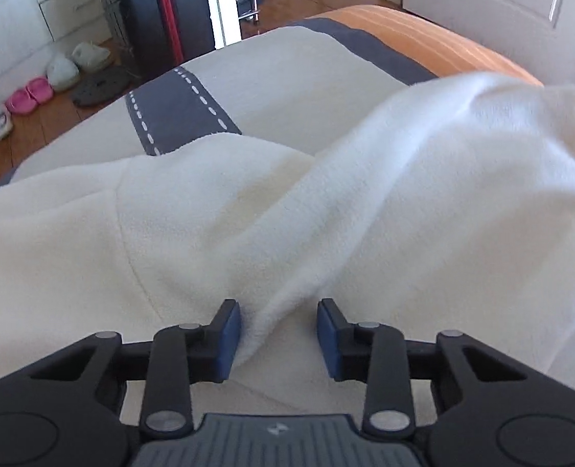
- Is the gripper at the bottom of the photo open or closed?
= The gripper is open.
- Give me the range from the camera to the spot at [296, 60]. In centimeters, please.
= 28.2
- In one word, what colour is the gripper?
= Black
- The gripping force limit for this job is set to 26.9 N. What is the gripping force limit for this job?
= 26.9 N
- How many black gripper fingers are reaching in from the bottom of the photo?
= Two.
